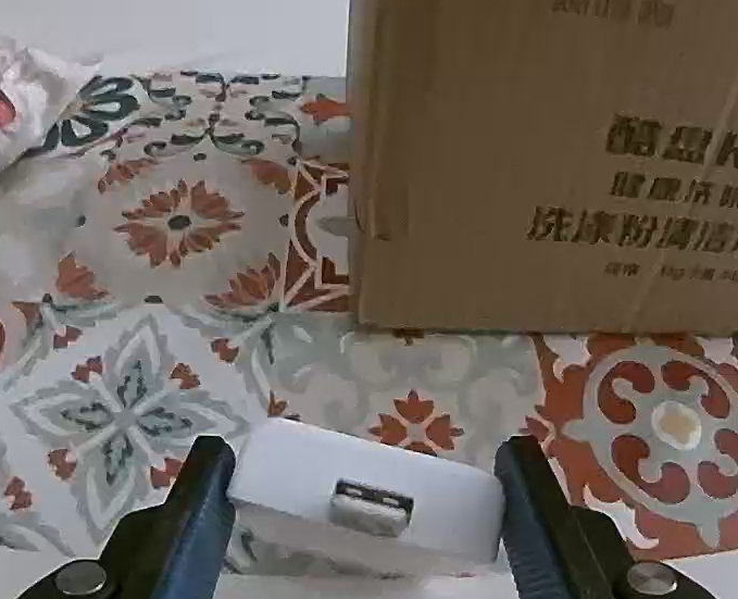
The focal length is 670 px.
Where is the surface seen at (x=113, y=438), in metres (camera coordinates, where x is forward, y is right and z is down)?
(0.195, -0.080, 0.044)

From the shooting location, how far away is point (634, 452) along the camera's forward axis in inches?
8.02

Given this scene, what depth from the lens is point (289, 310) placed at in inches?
9.43

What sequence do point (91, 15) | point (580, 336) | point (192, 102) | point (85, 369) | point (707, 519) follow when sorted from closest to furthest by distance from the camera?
point (707, 519) < point (85, 369) < point (580, 336) < point (192, 102) < point (91, 15)

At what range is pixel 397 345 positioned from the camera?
231 millimetres

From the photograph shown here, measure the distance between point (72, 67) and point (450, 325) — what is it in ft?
0.76

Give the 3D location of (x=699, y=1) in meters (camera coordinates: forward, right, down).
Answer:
(0.142, 0.084, -0.075)

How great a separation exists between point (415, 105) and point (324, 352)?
3.70 inches

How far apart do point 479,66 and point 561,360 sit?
11.5cm

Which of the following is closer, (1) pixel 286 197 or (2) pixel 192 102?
(1) pixel 286 197

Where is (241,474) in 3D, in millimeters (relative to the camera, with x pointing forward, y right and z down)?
(109, -21, 30)

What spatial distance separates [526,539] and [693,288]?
0.16 meters

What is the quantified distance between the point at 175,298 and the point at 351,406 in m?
0.08

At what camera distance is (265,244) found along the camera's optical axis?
26.1cm

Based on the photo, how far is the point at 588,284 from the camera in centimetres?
21.6

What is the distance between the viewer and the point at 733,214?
19.4 centimetres

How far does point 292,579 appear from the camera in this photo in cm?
16.9

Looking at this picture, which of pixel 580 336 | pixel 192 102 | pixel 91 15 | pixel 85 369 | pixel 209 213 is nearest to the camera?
pixel 85 369

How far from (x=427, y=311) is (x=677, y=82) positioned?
11.0cm

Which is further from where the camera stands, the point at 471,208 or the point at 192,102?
the point at 192,102

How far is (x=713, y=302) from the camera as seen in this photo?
226 millimetres

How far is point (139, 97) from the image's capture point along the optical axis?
0.35 metres

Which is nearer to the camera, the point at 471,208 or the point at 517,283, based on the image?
the point at 471,208
